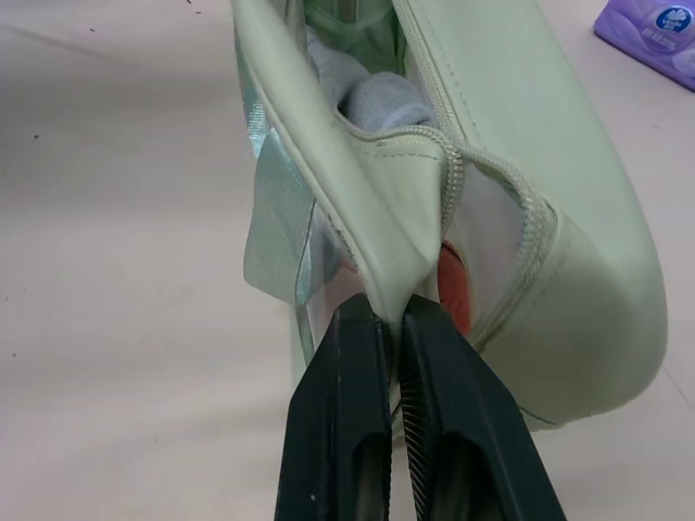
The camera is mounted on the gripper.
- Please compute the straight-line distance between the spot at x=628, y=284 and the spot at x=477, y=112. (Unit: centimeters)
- 5.3 centimeters
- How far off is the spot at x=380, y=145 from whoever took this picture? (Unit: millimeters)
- Its depth is about 100 millimeters.
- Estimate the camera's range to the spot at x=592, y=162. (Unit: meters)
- Close to 0.106 meters.
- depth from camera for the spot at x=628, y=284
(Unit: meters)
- I'd estimate 0.091 meters.
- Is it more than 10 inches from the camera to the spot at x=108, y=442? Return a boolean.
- False
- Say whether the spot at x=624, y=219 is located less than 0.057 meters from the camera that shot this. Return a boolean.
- False
